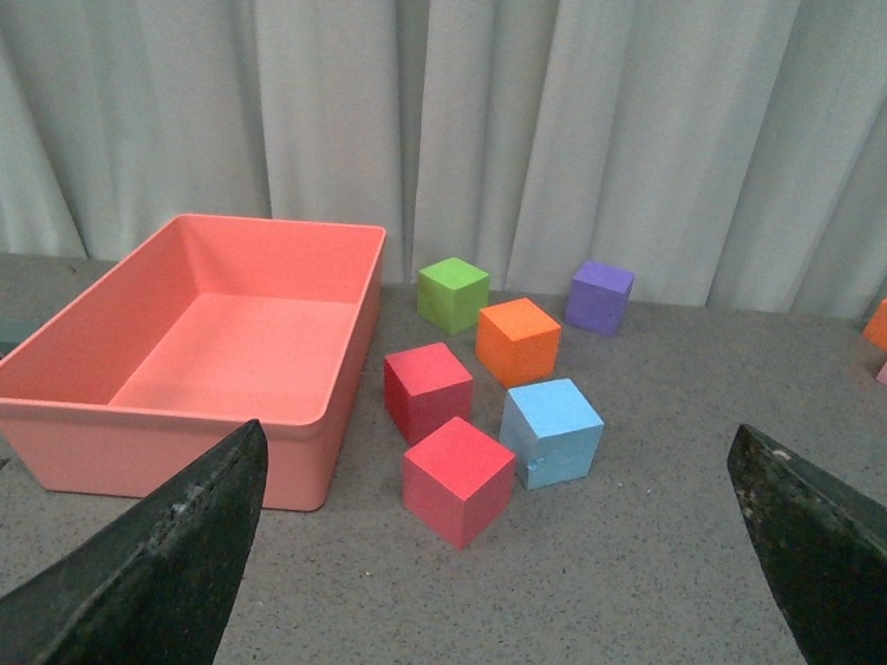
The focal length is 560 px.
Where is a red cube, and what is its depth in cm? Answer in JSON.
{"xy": [458, 470], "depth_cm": 38.7}
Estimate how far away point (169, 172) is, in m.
0.661
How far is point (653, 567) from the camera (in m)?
0.396
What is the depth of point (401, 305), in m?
0.689
